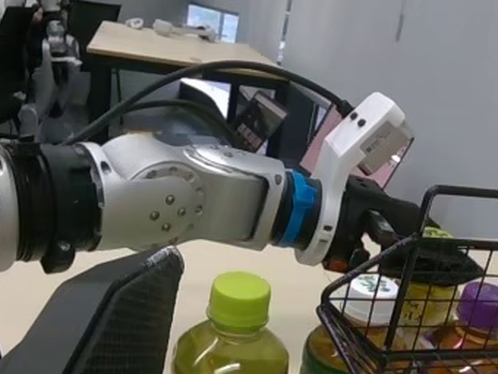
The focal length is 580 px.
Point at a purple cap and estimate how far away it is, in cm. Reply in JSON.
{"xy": [485, 307], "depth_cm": 31.9}
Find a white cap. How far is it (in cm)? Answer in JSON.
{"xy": [371, 295], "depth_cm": 24.2}
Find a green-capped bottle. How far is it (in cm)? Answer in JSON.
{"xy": [229, 361], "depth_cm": 28.1}
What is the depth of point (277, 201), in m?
0.339
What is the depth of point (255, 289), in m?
0.281
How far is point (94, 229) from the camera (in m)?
0.289
